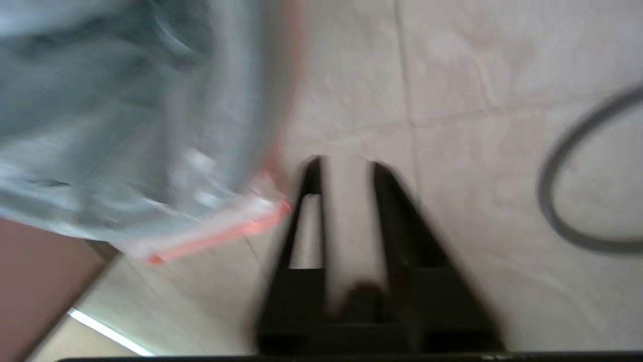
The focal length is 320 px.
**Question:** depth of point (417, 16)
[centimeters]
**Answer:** approximately 34 cm

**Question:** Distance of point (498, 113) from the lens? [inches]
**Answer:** approximately 15 in

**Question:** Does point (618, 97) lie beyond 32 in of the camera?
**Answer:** nope

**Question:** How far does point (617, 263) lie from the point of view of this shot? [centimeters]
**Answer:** approximately 49 cm

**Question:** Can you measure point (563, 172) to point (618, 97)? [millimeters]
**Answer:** approximately 104 mm

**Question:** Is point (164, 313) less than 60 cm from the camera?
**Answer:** nope

